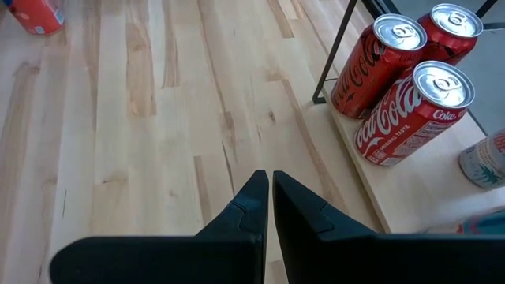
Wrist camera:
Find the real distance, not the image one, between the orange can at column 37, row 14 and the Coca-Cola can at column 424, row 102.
~56.5 cm
